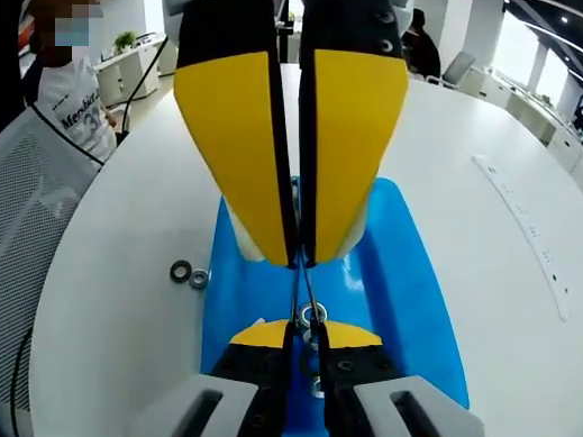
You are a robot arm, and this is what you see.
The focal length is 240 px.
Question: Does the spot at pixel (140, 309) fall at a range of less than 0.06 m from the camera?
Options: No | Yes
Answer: No

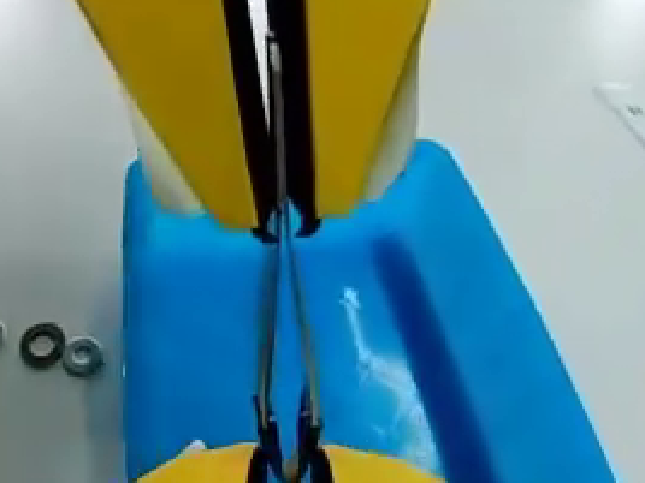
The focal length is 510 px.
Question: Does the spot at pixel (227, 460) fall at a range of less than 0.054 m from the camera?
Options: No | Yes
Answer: No

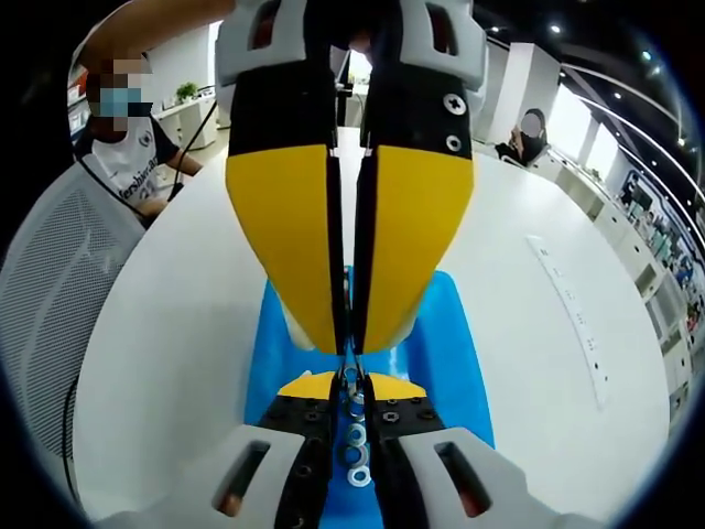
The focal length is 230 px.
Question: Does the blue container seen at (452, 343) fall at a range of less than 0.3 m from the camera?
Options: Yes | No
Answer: Yes

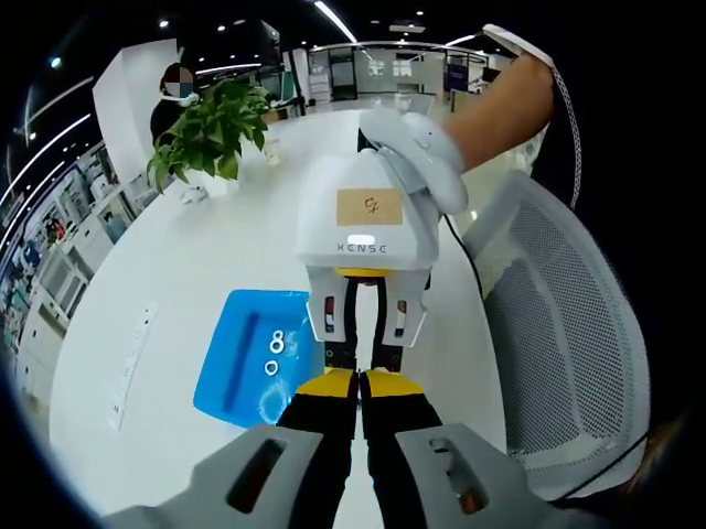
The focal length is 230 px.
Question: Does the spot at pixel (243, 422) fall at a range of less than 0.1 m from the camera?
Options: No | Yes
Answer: No

